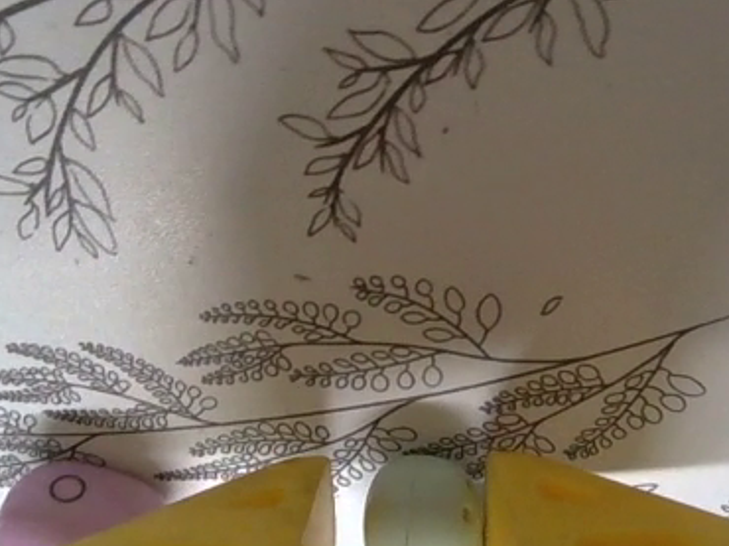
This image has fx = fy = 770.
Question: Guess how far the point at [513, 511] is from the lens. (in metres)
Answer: 0.078 m

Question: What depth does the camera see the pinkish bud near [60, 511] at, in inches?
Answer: 3.9 in

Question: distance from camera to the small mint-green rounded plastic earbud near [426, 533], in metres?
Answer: 0.092 m

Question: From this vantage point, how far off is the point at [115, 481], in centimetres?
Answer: 10.3 cm

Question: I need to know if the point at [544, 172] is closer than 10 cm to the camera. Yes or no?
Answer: yes

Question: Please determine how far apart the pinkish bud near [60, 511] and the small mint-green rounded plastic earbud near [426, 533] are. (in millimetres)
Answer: 45 mm

